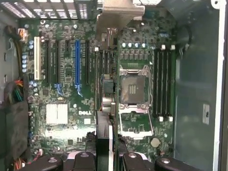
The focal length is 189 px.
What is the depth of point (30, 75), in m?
0.389
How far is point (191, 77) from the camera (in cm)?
33.7
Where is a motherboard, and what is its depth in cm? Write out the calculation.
Location: (63, 114)
Opposite edges: (28, 89), (174, 82)
Apparent size = sqrt((174 - 28)^2 + (89 - 82)^2) = 146 px
Real size ≈ 30.6 cm
Depth = focal length * real size / apparent size = 189 * 30.6 / 146 = 39.6 cm
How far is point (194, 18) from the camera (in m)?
0.322
